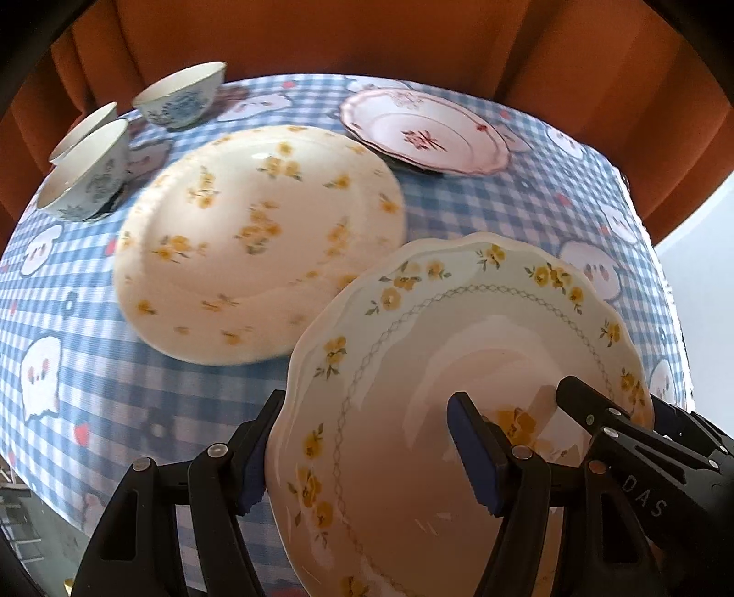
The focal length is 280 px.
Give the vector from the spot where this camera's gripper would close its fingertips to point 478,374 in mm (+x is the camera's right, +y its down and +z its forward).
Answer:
(54, -8, 0)

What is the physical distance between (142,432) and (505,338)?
224 millimetres

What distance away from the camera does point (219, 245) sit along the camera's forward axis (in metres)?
0.173

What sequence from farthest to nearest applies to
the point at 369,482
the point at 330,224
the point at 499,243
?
the point at 330,224, the point at 499,243, the point at 369,482

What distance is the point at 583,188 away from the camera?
298 mm

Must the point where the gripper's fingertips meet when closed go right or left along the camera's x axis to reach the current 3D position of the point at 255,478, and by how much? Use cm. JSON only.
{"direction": "left", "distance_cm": 3.4}

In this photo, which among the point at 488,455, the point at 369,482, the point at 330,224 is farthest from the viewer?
the point at 330,224

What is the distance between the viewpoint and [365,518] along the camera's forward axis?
9.8cm

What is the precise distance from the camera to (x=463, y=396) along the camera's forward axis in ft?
0.353

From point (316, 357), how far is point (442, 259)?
70 millimetres

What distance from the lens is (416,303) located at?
0.123 m

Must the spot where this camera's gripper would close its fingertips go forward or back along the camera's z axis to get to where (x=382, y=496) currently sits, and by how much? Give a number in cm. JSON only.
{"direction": "back", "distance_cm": 2.6}

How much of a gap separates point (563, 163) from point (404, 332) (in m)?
0.432

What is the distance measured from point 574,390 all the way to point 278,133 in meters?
0.276

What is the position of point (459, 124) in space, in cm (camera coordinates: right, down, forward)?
(10.6, -23.0, 26.1)

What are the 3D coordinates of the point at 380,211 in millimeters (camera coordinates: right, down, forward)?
(7, -68, 166)

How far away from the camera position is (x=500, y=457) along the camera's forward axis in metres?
0.070

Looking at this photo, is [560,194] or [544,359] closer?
[544,359]

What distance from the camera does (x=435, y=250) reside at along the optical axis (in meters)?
0.120

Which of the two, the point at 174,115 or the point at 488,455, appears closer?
the point at 488,455

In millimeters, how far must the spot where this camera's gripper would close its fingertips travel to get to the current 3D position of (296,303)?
57

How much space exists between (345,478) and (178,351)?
10.0 centimetres

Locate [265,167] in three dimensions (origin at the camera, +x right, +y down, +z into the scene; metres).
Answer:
(-0.085, -0.126, 0.196)

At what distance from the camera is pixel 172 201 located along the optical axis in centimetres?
16.3

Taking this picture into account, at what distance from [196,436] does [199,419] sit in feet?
0.035

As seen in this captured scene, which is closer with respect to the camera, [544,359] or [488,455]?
[488,455]

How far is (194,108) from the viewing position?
20.6cm
